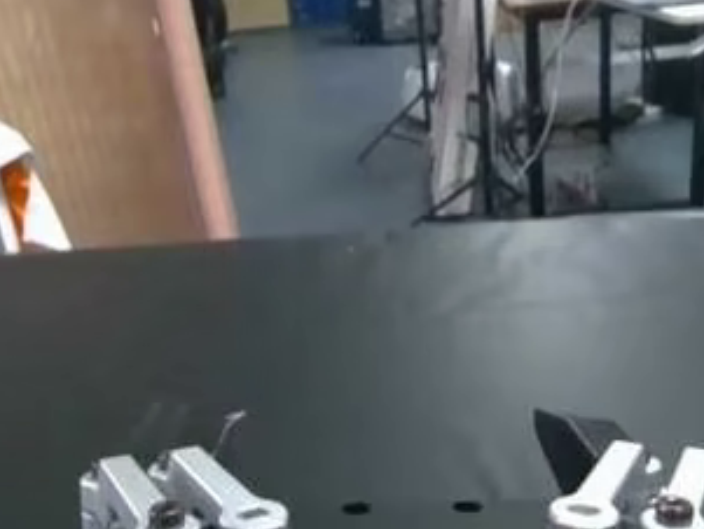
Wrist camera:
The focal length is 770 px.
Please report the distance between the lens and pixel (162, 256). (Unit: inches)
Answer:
24.7 in
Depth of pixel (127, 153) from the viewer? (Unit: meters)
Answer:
1.995 m
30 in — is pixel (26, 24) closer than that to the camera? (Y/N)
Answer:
N
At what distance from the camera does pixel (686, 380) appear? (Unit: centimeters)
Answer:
40.0 cm
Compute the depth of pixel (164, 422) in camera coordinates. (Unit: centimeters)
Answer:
42.4 cm
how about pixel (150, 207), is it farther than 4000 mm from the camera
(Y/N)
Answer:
N
